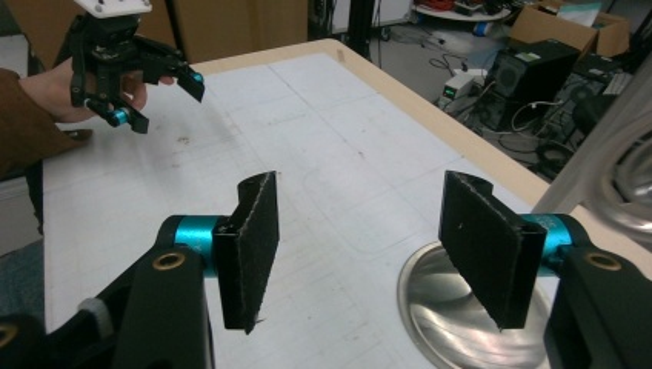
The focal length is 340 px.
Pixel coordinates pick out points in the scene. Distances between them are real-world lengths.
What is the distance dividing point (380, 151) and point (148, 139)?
331mm

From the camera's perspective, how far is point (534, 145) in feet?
5.180

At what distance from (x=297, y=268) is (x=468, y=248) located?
0.874ft

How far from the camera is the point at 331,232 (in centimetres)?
37.0

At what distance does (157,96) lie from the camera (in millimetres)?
556

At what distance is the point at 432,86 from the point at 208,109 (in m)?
1.665

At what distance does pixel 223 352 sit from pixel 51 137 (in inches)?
13.43

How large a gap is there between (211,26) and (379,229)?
5.681 feet

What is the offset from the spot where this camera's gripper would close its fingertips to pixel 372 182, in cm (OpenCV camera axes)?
(5.2, -0.9, 31.8)

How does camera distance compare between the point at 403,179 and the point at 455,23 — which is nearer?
the point at 403,179

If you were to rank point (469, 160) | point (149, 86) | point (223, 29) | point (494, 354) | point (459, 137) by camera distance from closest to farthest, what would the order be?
point (494, 354)
point (469, 160)
point (459, 137)
point (149, 86)
point (223, 29)

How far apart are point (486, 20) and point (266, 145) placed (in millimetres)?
2664

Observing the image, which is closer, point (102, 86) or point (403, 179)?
point (102, 86)

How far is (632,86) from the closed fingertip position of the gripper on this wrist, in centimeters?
16.7

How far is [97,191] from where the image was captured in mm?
400

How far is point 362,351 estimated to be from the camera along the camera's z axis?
0.923 feet

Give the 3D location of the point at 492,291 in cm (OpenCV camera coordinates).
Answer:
(3.9, 2.5, 7.7)

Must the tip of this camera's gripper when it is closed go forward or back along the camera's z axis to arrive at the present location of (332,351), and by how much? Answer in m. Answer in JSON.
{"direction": "forward", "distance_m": 0.168}

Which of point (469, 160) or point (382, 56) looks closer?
point (469, 160)

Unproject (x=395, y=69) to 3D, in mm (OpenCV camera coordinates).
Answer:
(433, -703, 2054)

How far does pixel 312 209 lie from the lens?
394 millimetres

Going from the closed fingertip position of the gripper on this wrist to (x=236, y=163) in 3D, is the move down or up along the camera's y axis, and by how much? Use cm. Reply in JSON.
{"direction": "up", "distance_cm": 3.4}

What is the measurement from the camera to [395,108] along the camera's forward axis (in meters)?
0.560

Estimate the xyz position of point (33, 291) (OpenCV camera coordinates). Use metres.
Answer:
(-0.343, 0.126, 0.390)

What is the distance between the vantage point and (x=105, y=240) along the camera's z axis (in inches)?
13.84

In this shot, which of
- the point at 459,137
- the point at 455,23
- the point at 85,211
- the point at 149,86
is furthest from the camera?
the point at 455,23

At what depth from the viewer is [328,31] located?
6.354 feet
